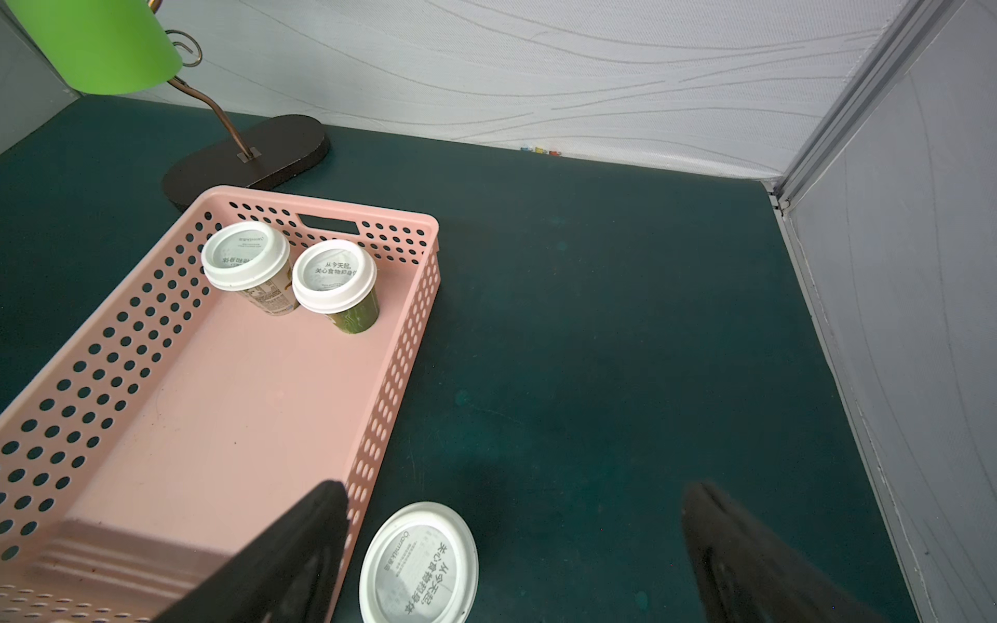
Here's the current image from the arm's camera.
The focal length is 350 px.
> How far is the yogurt cup at pixel column 334, row 271 laterally from where the fingertips are?
I'd say 17.0 cm to the left.
> How far apart are the fingertips and the lid at pixel column 420, row 561?
About 16.6 cm.
